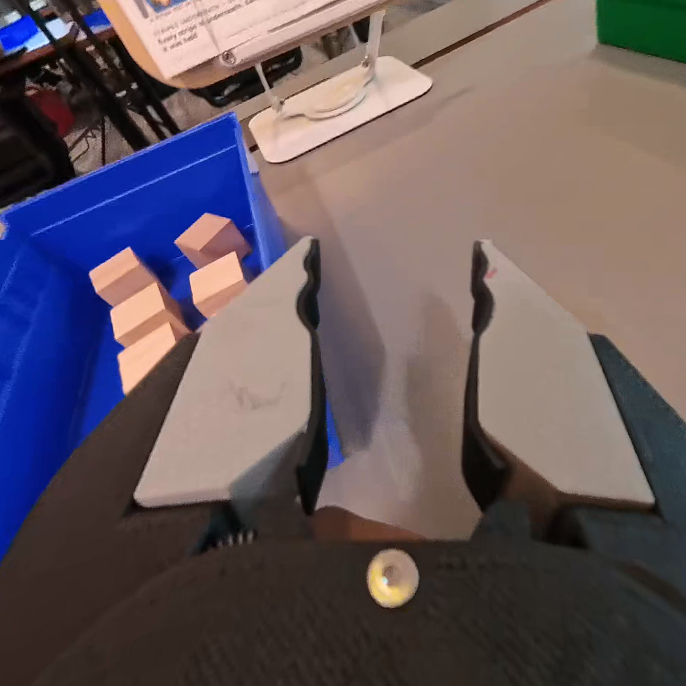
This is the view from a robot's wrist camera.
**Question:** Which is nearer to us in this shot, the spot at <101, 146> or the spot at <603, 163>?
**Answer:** the spot at <603, 163>

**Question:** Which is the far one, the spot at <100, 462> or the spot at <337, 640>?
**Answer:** the spot at <100, 462>

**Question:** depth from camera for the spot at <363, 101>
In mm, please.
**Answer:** around 501 millimeters

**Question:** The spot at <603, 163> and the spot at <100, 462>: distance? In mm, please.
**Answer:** around 377 millimeters

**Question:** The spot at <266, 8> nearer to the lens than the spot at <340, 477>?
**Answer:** nope

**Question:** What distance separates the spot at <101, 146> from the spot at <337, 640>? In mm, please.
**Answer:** around 3351 millimeters

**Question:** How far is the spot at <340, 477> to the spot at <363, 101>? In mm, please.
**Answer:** around 454 millimeters

